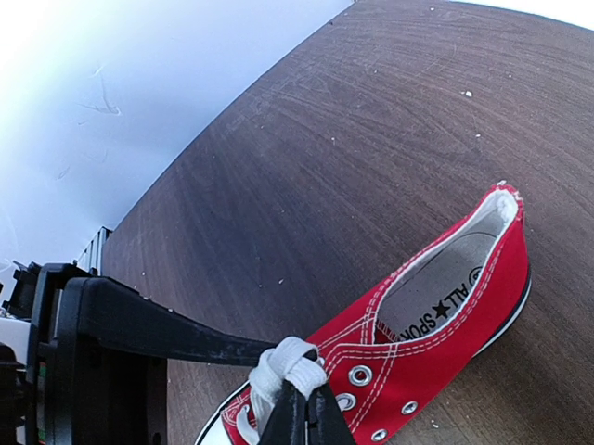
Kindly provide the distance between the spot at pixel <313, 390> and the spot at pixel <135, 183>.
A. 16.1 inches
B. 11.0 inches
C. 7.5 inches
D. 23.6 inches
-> D
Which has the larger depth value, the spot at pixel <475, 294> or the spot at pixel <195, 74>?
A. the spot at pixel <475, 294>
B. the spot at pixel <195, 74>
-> B
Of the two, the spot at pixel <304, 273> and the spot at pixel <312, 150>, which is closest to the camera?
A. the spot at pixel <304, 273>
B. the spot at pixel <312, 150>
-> A
